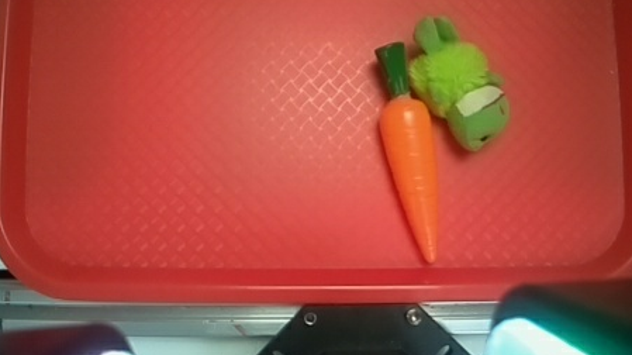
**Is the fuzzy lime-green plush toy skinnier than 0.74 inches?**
no

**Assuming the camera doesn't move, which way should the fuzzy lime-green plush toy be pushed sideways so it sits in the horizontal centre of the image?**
left

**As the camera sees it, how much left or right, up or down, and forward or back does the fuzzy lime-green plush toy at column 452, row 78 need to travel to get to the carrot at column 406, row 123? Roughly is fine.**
left by 1 inch, down by 1 inch, forward by 0 inches

